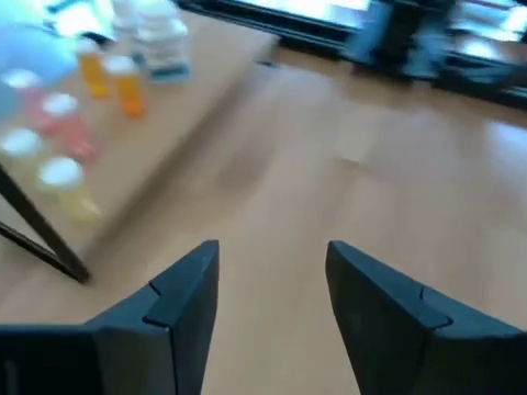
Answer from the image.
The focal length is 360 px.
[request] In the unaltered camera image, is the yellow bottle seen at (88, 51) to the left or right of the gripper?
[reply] left
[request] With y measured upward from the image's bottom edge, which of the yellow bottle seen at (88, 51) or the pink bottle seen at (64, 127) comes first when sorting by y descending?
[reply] the yellow bottle
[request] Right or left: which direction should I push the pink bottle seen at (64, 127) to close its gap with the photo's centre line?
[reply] right
